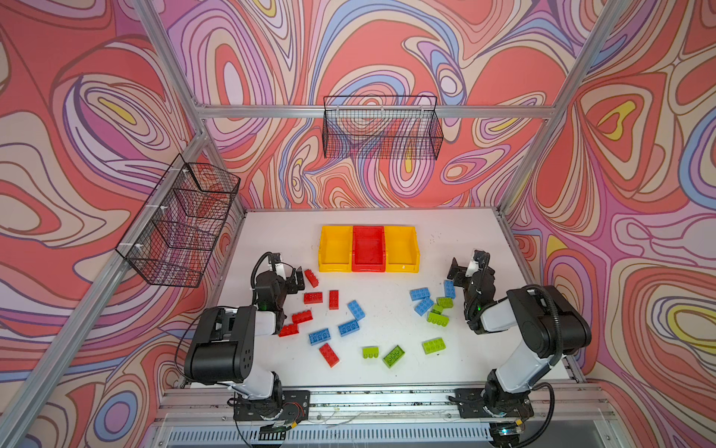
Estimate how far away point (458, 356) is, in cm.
84.0
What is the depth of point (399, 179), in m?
1.180
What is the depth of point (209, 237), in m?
0.735
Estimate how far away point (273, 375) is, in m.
0.666
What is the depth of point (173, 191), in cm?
76.9
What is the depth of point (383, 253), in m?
0.998
